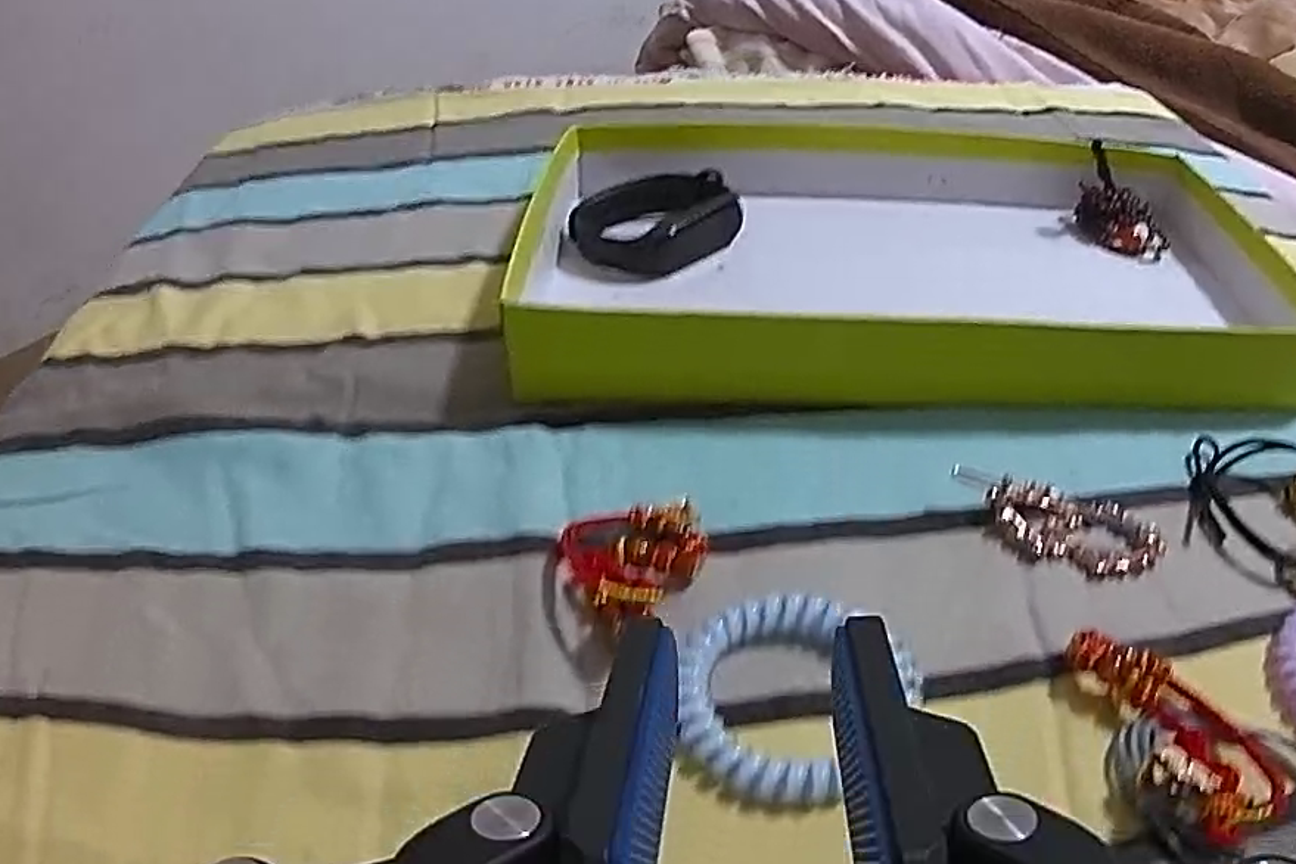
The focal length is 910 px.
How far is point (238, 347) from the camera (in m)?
0.286
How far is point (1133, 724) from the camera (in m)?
0.185
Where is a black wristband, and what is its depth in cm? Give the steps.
Position in the image: (695, 213)
Endpoints: (578, 251), (738, 197)
Size in the image = √((738 − 578)² + (251 − 197)²) = 169 px
Physical size ≈ 6.3 cm
Distance from the camera = focal length × physical size / size in the image = 910 × 6.3 / 169 = 33.9 cm
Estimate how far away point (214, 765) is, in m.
0.165
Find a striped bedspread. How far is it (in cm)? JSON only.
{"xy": [236, 591], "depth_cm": 20.4}
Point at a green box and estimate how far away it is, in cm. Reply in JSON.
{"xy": [916, 266], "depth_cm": 34.7}
